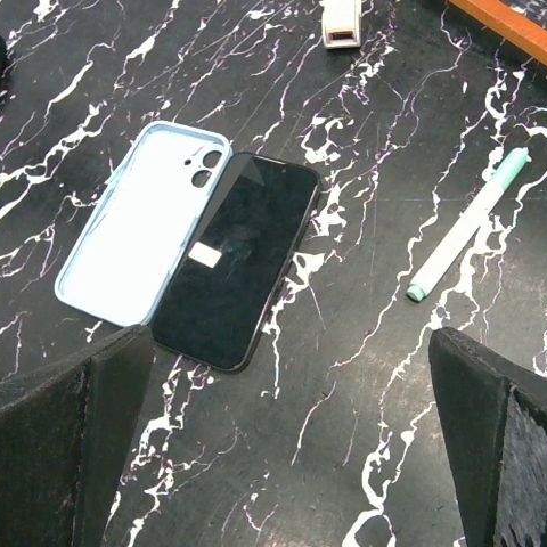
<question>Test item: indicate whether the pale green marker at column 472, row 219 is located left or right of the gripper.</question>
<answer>right</answer>
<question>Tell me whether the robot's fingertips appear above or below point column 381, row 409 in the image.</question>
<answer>above</answer>
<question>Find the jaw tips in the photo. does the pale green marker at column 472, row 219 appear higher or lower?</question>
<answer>higher</answer>
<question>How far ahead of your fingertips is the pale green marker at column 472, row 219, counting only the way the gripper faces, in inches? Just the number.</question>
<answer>5.7</answer>
